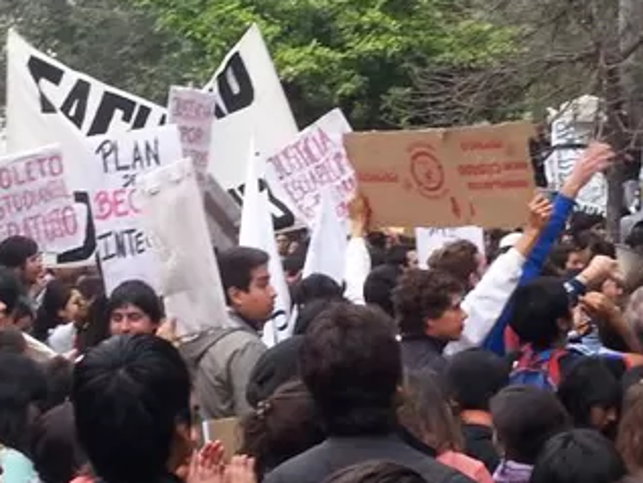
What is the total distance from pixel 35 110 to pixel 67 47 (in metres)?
28.7

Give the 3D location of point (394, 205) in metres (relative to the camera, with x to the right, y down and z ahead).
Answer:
(0.41, -0.20, 10.84)

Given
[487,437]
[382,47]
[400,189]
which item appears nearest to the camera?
[487,437]

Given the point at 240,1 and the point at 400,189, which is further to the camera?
the point at 240,1

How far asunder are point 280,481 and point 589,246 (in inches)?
298

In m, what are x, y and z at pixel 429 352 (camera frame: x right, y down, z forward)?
(0.36, 0.37, 6.49)

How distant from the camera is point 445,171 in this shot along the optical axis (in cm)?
1050

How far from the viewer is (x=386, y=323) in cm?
415

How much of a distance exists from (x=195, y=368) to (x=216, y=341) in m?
0.12

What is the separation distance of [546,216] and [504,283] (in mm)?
475

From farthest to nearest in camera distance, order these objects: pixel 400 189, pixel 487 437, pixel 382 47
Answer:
pixel 382 47 > pixel 400 189 > pixel 487 437

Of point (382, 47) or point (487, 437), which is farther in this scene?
point (382, 47)

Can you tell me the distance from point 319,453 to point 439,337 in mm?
2514

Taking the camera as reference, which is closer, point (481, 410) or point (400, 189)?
point (481, 410)

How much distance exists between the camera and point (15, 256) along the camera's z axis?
11.3 metres

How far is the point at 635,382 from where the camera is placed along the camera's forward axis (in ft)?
18.3

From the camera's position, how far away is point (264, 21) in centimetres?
2953

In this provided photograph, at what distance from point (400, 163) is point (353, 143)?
0.39 meters

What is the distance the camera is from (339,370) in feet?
13.5

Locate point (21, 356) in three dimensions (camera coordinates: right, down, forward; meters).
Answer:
(-0.90, 0.35, 5.81)

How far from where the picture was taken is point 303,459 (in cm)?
406

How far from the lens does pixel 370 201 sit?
11028mm

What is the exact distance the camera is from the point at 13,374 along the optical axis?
5629mm
